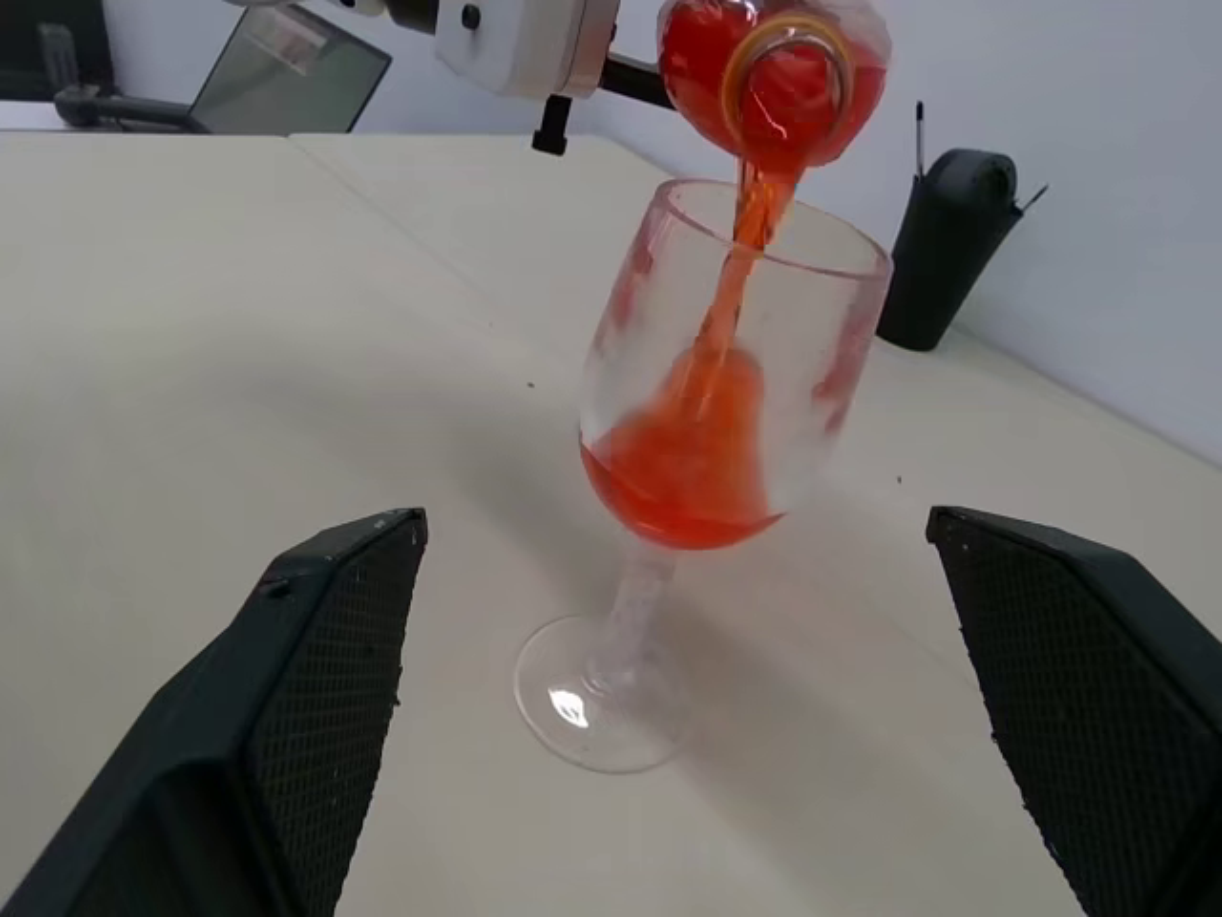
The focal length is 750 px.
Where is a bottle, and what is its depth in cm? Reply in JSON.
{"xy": [778, 81], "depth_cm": 18.2}
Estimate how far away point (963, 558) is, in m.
0.096
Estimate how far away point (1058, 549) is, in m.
0.079
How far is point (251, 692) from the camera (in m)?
0.061
